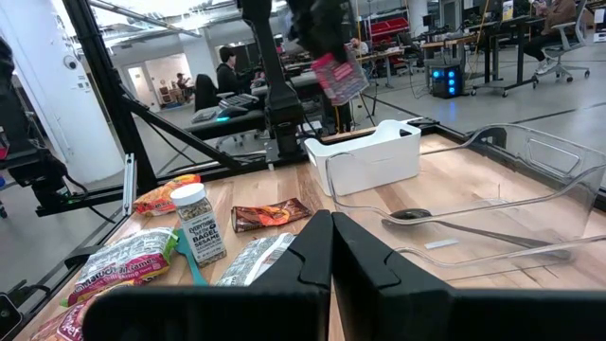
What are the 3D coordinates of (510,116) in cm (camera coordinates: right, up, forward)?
(214.0, 57.1, 313.9)

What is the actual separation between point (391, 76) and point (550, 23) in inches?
81.30

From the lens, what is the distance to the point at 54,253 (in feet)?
8.179

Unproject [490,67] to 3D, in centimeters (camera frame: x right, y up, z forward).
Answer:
(263.1, 147.5, 428.9)

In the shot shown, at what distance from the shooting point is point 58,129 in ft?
11.083

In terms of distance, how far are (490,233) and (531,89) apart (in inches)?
180.84

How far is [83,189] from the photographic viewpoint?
82.5cm

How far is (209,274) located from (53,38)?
4.017m

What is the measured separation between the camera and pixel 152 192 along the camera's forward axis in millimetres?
638

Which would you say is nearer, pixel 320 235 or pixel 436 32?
pixel 320 235

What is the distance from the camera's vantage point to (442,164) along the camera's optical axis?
0.589 meters

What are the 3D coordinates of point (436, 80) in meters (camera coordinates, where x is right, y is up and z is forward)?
(1.893, 1.294, 4.326)

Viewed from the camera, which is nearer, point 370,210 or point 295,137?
point 370,210

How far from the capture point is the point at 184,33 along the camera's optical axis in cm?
425.9

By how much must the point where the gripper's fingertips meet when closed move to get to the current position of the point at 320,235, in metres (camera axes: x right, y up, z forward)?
(-0.006, 0.002, -0.028)

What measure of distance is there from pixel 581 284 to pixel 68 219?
390.9cm

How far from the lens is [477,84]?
429.3 centimetres

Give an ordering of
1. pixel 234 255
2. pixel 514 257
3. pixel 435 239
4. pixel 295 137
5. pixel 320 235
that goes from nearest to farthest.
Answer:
1. pixel 320 235
2. pixel 514 257
3. pixel 435 239
4. pixel 234 255
5. pixel 295 137

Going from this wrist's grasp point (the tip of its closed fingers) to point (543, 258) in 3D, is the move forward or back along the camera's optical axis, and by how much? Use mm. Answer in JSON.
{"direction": "forward", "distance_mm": 213}

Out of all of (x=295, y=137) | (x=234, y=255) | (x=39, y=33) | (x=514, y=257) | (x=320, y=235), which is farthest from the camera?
(x=39, y=33)

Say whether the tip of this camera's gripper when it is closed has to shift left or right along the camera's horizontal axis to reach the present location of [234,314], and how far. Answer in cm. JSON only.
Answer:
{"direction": "left", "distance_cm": 1.8}

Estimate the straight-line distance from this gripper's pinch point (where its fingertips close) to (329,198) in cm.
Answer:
44.6

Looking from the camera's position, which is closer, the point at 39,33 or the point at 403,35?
the point at 39,33

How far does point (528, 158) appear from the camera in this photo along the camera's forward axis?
513 mm

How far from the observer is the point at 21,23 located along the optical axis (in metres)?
3.041

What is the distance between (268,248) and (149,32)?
4775 mm

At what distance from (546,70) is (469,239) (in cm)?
497.3
